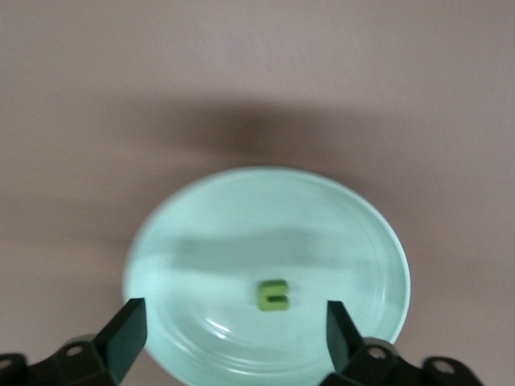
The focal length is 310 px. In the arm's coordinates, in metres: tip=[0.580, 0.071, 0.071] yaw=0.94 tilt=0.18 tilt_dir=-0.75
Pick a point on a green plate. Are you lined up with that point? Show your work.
Green plate: pixel (247, 233)
Going straight down, the gripper lands at: (245, 249)
Gap right in the picture ≈ 0.002 m
Gap up in the picture ≈ 0.013 m
Picture right, in the arm's axes = (cos(yaw), sin(yaw)) = (cos(0.94), sin(0.94)) = (0.590, 0.808)
Picture up, in the arm's axes = (-sin(yaw), cos(yaw)) = (-0.808, 0.590)
Move = gap right × picture right + gap up × picture up = 0.002 × (0.590, 0.808) + 0.013 × (-0.808, 0.590) = (-0.009, 0.009) m
New position = tip + move = (0.580, 0.071) + (-0.009, 0.009) = (0.571, 0.080) m
Distance to move = √((-0.009)² + 0.009²) = 0.013 m
Lined up (within 0.02 m)? 0.013 < 0.02, so yes
